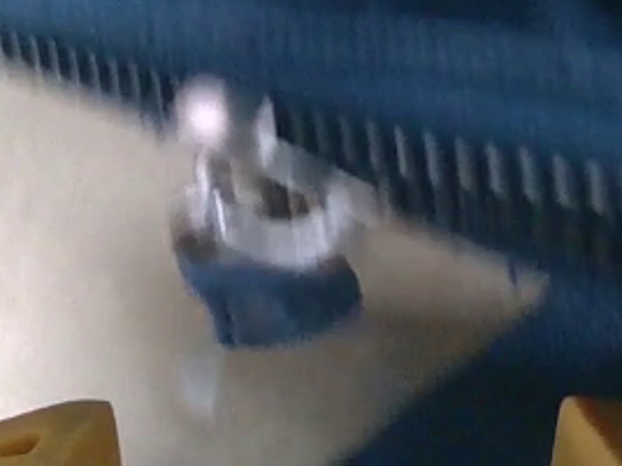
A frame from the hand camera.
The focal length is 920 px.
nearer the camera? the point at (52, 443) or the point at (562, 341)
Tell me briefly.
The point at (52, 443), by the look of it.
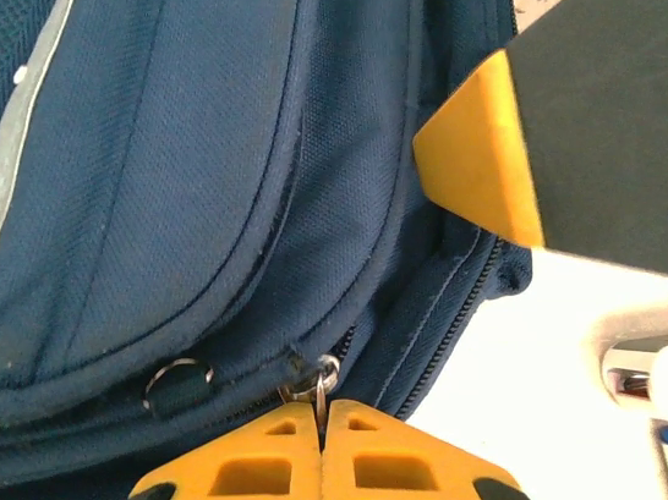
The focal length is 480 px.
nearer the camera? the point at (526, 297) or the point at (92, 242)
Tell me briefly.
The point at (92, 242), by the look of it.
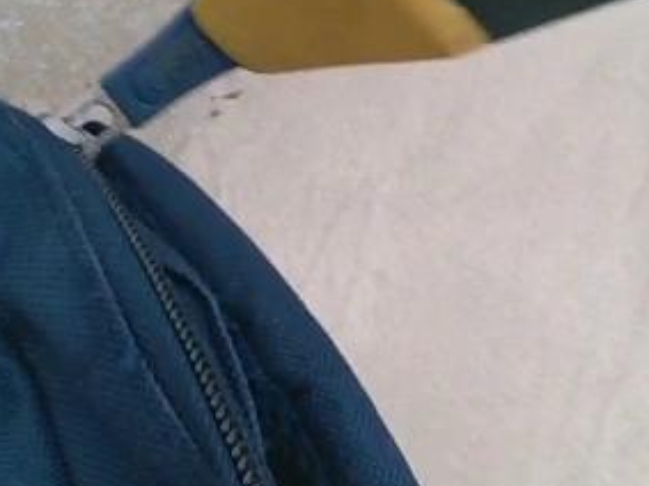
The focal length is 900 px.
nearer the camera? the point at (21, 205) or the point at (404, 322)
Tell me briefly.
The point at (21, 205), by the look of it.
